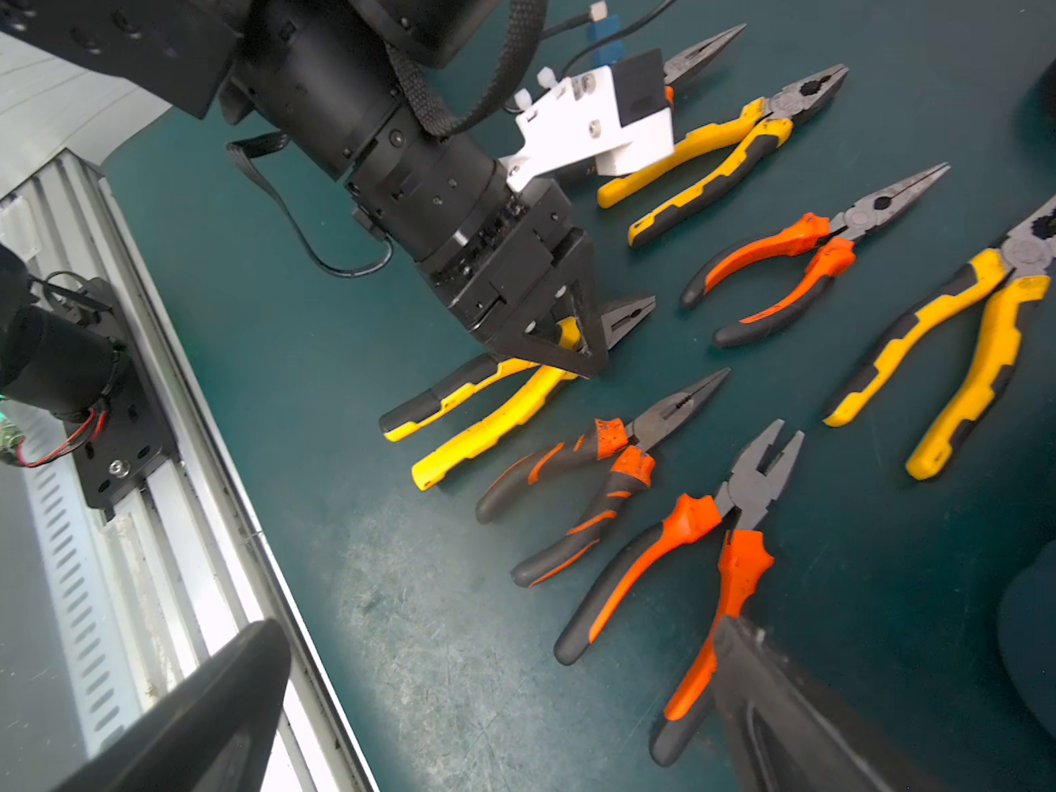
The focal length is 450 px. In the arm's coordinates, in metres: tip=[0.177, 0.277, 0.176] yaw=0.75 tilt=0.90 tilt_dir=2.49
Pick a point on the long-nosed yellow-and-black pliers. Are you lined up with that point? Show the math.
Long-nosed yellow-and-black pliers: at (1006, 273)
Where the gripper would land if lowered straight down: (560, 629)
Offset right in the image ≈ 0.248 m
Offset up in the image ≈ 0.163 m
Image right, in the arm's axes = (cos(yaw), sin(yaw)) = (cos(0.75), sin(0.75)) = (0.732, 0.682)
Image up, in the arm's axes = (-sin(yaw), cos(yaw)) = (-0.682, 0.732)
Move = offset right × image right + offset up × image up = 0.248 × (0.732, 0.682) + 0.163 × (-0.682, 0.732) = (0.070, 0.288) m
New position = tip + move = (0.177, 0.277) + (0.070, 0.288) = (0.247, 0.565) m
Distance to move = √(0.070² + 0.288²) = 0.296 m
Lined up (within 0.02 m)? 0.296 ≥ 0.02, so no
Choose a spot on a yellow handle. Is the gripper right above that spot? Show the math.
Yellow handle: at (714, 136)
Where the gripper would land if lowered straight down: (560, 629)
Offset right in the image ≈ 0.123 m
Offset up in the image ≈ 0.286 m
Image right, in the arm's axes = (cos(yaw), sin(yaw)) = (cos(0.75), sin(0.75)) = (0.732, 0.682)
Image up, in the arm's axes = (-sin(yaw), cos(yaw)) = (-0.682, 0.732)
Move = offset right × image right + offset up × image up = 0.123 × (0.732, 0.682) + 0.286 × (-0.682, 0.732) = (-0.105, 0.293) m
New position = tip + move = (0.177, 0.277) + (-0.105, 0.293) = (0.072, 0.570) m
Distance to move = √((-0.105)² + 0.293²) = 0.311 m
Lined up (within 0.02 m)? 0.311 ≥ 0.02, so no
